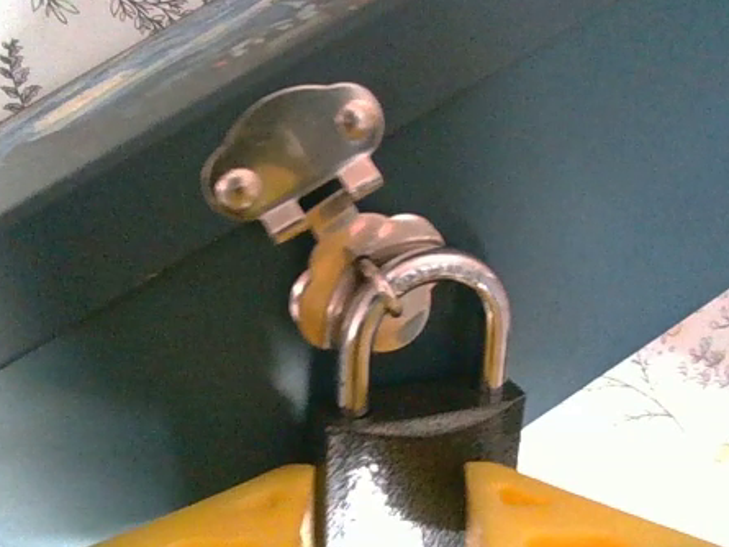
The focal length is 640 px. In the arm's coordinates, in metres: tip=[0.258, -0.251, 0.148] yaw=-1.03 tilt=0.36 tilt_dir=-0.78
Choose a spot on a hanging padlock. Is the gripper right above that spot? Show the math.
Hanging padlock: pixel (413, 439)
Where the gripper would land: (389, 493)
Gap right in the picture ~ 0.002 m
Gap up in the picture ~ 0.011 m
Picture right, in the arm's axes = (cos(yaw), sin(yaw)) = (cos(-1.03), sin(-1.03)) = (0.515, -0.857)
Picture up, in the arm's axes = (-sin(yaw), cos(yaw)) = (0.857, 0.515)
Move = gap right * picture right + gap up * picture up = 0.002 * (0.515, -0.857) + 0.011 * (0.857, 0.515) = (0.010, 0.004) m
Target = tip + move = (0.258, -0.251) + (0.010, 0.004) = (0.268, -0.247) m
Length of the move = sqrt(0.010**2 + 0.004**2) = 0.011 m
Lined up (within 0.02 m)? 0.011 < 0.02, so yes
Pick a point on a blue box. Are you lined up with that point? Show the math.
Blue box: pixel (634, 112)
Where the gripper would land: (389, 493)
Gap right in the picture ~ 0.046 m
Gap up in the picture ~ 0.052 m
Picture right, in the arm's axes = (cos(yaw), sin(yaw)) = (cos(-1.03), sin(-1.03)) = (0.515, -0.857)
Picture up, in the arm's axes = (-sin(yaw), cos(yaw)) = (0.857, 0.515)
Move = gap right * picture right + gap up * picture up = 0.046 * (0.515, -0.857) + 0.052 * (0.857, 0.515) = (0.068, -0.013) m
Target = tip + move = (0.258, -0.251) + (0.068, -0.013) = (0.326, -0.264) m
Length of the move = sqrt(0.068**2 + (-0.013)**2) = 0.069 m
Lined up (within 0.02 m)? 0.069 >= 0.02, so no
